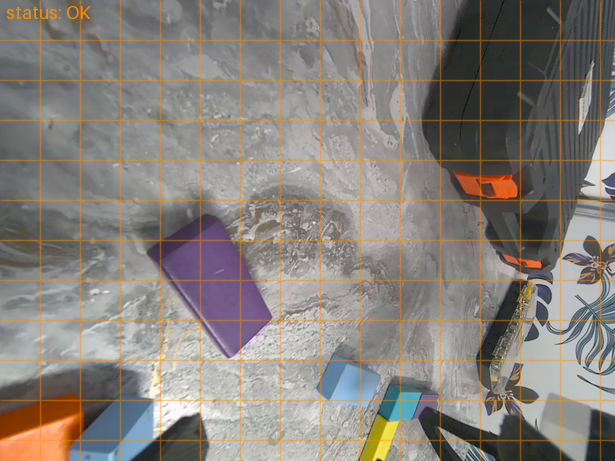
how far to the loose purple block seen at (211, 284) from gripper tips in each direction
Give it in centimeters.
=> Left 6.2cm, up 1.7cm and forward 5.5cm.
